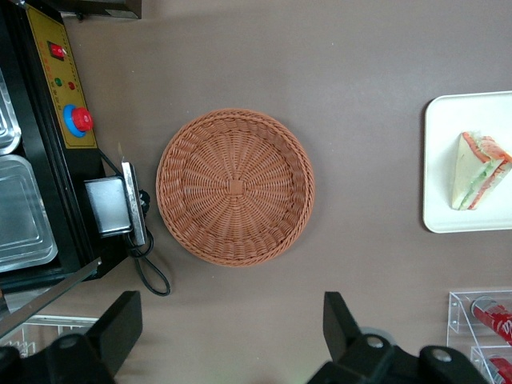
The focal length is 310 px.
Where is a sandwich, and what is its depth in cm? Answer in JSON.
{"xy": [482, 166], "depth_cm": 51.0}
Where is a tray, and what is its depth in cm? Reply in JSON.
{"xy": [484, 112], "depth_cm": 58.3}
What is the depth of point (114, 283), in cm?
66.9
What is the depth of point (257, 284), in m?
0.659
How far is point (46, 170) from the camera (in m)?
0.494
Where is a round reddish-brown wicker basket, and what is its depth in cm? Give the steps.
Location: (235, 182)
Edge pixels: (156, 187), (314, 187)
Size in the image = 314 - 156 = 158 px
Physical size ≈ 29.1 cm
Distance = focal length * physical size / size in the image = 310 * 29.1 / 158 = 57.1 cm
